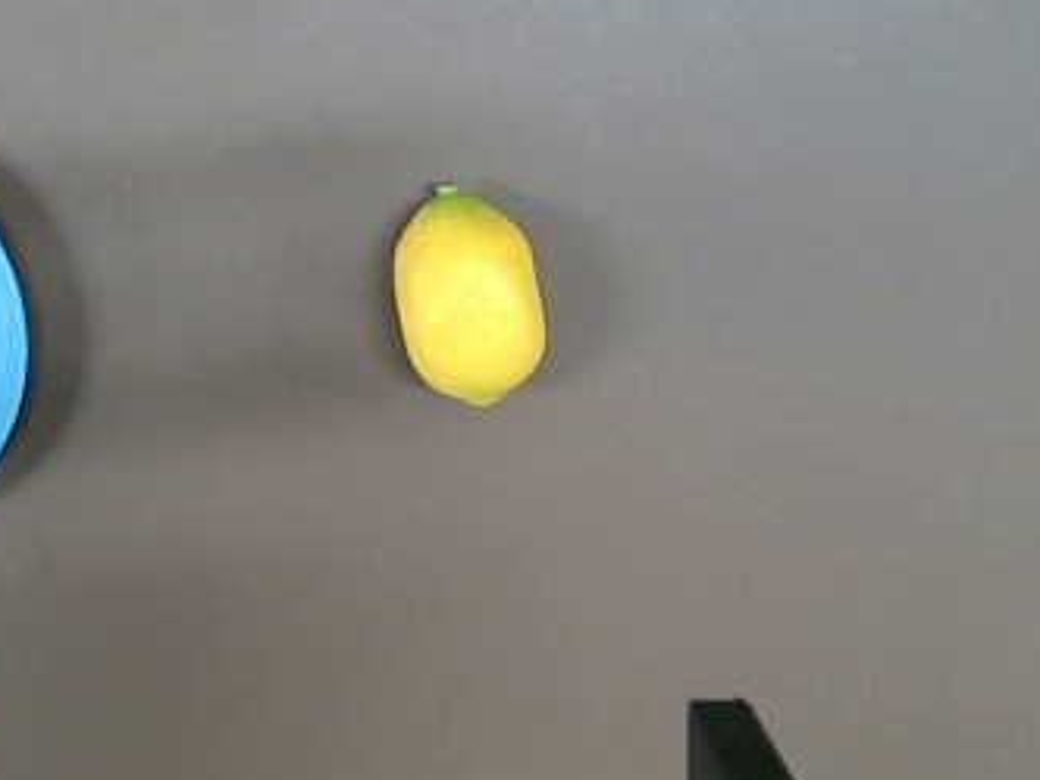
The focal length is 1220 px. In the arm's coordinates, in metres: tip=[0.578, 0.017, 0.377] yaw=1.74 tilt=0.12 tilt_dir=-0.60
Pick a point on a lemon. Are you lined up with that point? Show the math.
Lemon: at (465, 286)
Spot straight below the gripper: (448, 263)
Offset right in the image ≈ 0.007 m
Offset up in the image ≈ -0.008 m
Image right, in the arm's axes = (cos(yaw), sin(yaw)) = (cos(1.74), sin(1.74)) = (-0.168, 0.986)
Image up, in the arm's axes = (-sin(yaw), cos(yaw)) = (-0.986, -0.168)
Move = offset right × image right + offset up × image up = 0.007 × (-0.168, 0.986) + (-0.008) × (-0.986, -0.168) = (0.007, 0.008) m
Goal = tip + move = (0.578, 0.017) + (0.007, 0.008) = (0.585, 0.025) m
Length of the move = √(0.007² + 0.008²) = 0.011 m
Lined up (within 0.02 m)? 0.011 < 0.02, so yes
